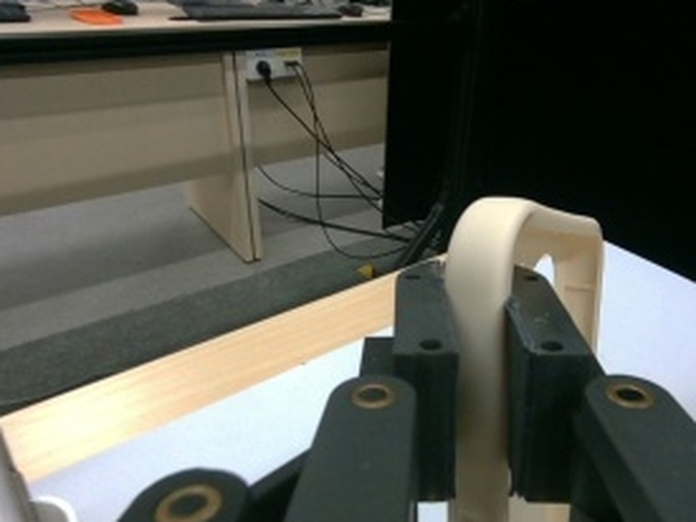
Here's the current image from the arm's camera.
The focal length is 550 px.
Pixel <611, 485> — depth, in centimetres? 5.9 centimetres
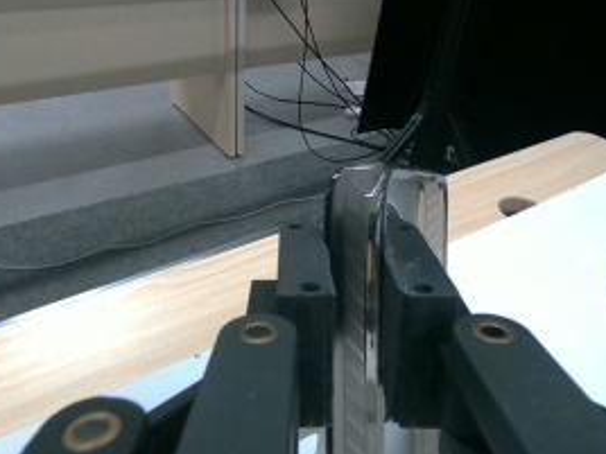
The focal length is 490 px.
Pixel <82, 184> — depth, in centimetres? 160.8 centimetres
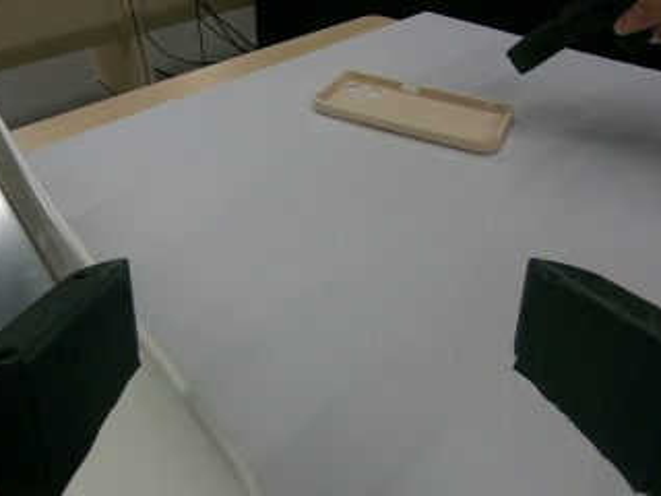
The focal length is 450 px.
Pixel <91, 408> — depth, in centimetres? 7.4 centimetres
